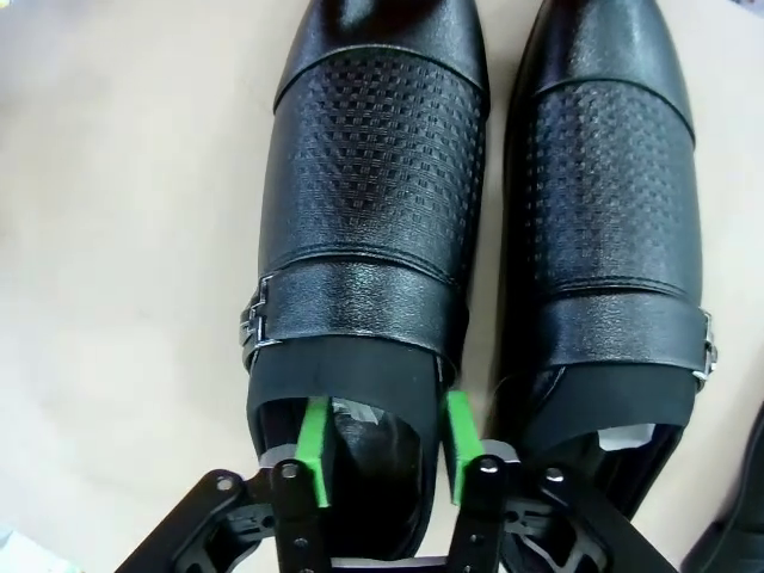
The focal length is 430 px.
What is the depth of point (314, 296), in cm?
11.9
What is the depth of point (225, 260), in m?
0.209
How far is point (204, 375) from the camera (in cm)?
23.4
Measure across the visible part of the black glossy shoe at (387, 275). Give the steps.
Actual span ≈ 6.7 cm
Endpoints: (259, 256), (466, 287)
Span in pixels = √((466 − 259)² + (287 − 256)²) = 209 px
